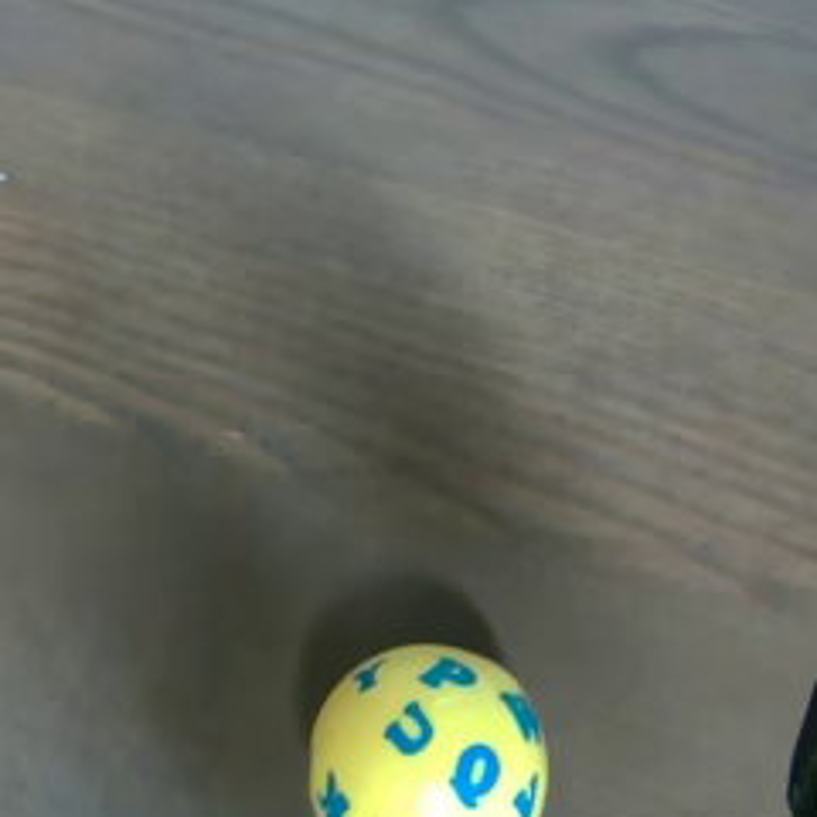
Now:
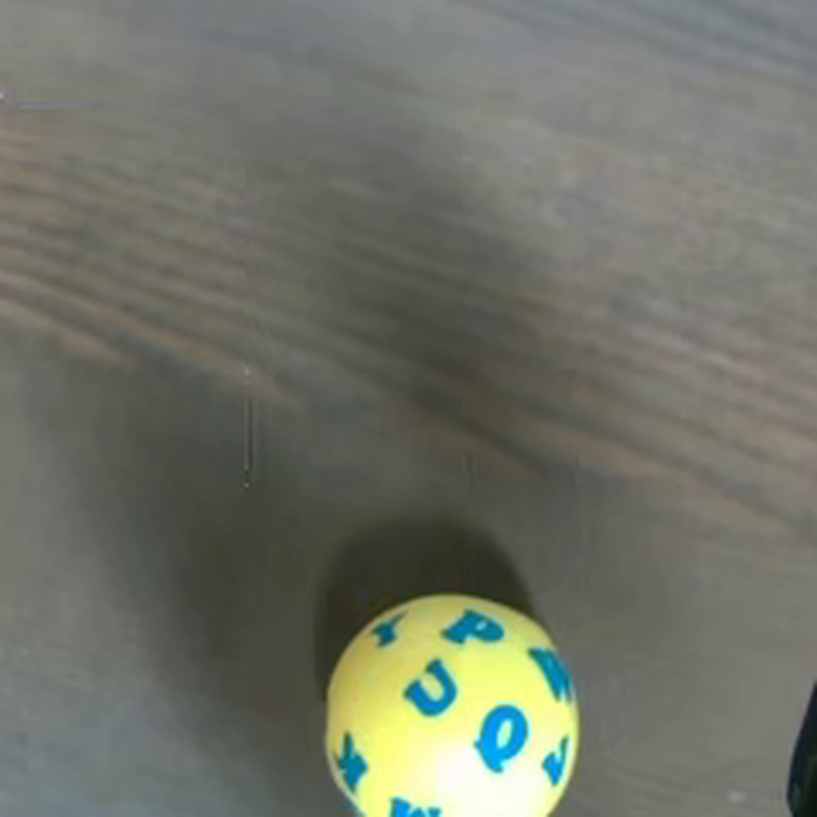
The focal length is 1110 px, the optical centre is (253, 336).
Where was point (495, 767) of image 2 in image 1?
[469, 803]
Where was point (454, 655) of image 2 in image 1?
[431, 698]
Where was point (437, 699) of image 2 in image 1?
[415, 739]
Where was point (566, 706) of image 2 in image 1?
[536, 747]
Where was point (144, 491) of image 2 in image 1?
[137, 550]
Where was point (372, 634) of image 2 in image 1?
[354, 680]
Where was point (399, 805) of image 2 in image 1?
out of view
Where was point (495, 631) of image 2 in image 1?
[468, 676]
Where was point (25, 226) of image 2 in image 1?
[26, 299]
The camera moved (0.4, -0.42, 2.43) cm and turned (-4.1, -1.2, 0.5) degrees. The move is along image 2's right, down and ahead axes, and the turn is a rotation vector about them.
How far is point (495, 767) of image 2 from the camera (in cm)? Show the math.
Same point in image 1: (469, 803)
Lens distortion: small
Without the rotation = (469, 803) rotated by (4.1, 1.2, -0.5) degrees = (491, 712)
Parallax in y = 712 - 767 = -55 px
Pixels from centre = 712 - 336 = 376 px
Depth = (focal length × move down - pixels from centre × move ahead) / parallax = (1110 × (-0.42) - 376 × 2.43) / (-55) = (-466.2 - 913.68) / (-55) = -1379.88 / (-55) = 25.1 cm
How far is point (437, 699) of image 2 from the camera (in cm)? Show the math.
Same point in image 1: (415, 739)
Lens distortion: small
Without the rotation = (415, 739) rotated by (4.1, 1.2, -0.5) degrees = (438, 651)
Parallax in y = 651 - 699 = -48 px
Pixels from centre = 651 - 336 = 315 px
Depth = (focal length × move down - pixels from centre × move ahead) / parallax = (1110 × (-0.42) - 315 × 2.43) / (-48) = (-466.2 - 765.45) / (-48) = -1231.65 / (-48) = 25.7 cm
